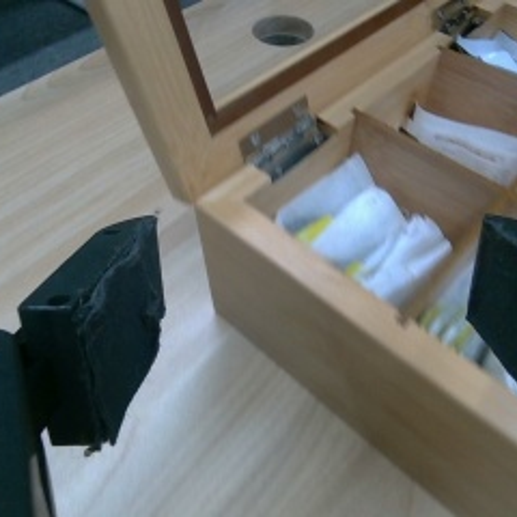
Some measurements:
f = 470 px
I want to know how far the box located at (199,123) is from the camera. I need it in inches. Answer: 6.2 in
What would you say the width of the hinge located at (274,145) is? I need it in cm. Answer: 1.8 cm
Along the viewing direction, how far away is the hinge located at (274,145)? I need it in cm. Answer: 18.1 cm
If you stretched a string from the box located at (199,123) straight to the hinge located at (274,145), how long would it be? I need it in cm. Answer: 3.4 cm
